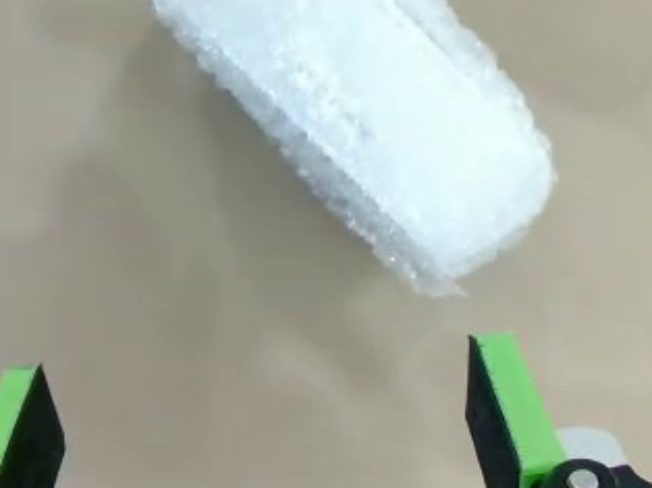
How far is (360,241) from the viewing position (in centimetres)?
30.7

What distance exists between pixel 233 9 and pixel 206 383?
0.156 meters

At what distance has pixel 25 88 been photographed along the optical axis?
0.913 feet

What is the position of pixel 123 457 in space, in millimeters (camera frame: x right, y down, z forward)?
(-83, 91, 301)

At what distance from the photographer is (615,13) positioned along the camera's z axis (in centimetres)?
31.5

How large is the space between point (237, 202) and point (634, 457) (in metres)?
0.227

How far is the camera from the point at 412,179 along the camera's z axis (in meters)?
0.226

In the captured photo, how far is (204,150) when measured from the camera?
292 millimetres

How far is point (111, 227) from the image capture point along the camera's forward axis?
290mm

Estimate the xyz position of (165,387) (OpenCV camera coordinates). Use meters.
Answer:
(-0.064, 0.059, 0.300)

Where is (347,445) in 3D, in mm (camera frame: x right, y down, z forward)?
(10, 86, 315)

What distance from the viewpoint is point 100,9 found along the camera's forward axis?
28.0cm

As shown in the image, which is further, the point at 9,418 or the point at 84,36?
the point at 84,36

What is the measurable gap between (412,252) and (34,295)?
0.153 m

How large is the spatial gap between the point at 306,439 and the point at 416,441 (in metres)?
0.048

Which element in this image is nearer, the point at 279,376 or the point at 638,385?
the point at 279,376

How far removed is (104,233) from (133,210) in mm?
15

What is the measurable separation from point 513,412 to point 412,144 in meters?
0.119

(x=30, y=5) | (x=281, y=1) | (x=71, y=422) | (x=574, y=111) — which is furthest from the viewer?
(x=574, y=111)

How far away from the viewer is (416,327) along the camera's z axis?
31.4cm

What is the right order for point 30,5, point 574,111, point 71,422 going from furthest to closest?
point 574,111 > point 71,422 > point 30,5

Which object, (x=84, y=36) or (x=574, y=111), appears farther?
(x=574, y=111)

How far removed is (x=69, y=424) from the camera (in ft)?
0.970
